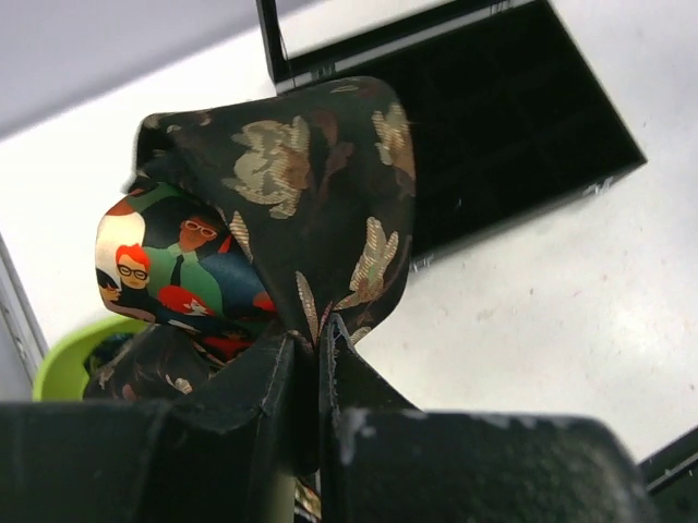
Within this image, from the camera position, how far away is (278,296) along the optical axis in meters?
0.126

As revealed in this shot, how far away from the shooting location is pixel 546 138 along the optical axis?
55.6cm

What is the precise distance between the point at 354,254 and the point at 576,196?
0.487 meters

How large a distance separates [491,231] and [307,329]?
16.88 inches

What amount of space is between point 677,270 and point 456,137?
32.3cm

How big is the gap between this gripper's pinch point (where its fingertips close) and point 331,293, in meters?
0.018

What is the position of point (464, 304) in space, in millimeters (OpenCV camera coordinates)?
(136, 52, 568)

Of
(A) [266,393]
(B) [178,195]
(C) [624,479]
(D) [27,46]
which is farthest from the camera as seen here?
(D) [27,46]

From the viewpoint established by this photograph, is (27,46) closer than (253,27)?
Yes

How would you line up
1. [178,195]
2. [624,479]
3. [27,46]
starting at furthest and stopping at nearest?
[27,46]
[178,195]
[624,479]

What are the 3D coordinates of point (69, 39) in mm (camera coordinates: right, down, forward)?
(-310, -246, 508)

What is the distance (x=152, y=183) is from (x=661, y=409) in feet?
2.018

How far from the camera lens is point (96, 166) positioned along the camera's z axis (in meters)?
0.578

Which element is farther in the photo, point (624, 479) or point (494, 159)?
point (494, 159)

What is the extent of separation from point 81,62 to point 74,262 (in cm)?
23.6

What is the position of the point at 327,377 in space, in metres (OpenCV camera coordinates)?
(-0.004, 0.022, 0.090)

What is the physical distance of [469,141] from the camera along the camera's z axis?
0.553 m

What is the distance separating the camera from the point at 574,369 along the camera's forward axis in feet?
1.830

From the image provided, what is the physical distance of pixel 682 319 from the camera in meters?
0.579

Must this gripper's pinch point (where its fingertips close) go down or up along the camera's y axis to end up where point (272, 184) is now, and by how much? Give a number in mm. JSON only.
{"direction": "up", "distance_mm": 41}

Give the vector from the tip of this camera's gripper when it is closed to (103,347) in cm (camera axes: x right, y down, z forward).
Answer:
(-24.1, 6.9, 32.2)

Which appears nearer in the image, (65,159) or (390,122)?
(390,122)

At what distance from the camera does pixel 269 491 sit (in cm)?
7.0

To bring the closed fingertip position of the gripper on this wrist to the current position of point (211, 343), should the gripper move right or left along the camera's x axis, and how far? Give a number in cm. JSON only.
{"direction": "left", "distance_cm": 3.4}

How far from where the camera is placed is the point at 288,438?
0.086 metres

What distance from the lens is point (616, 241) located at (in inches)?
23.49
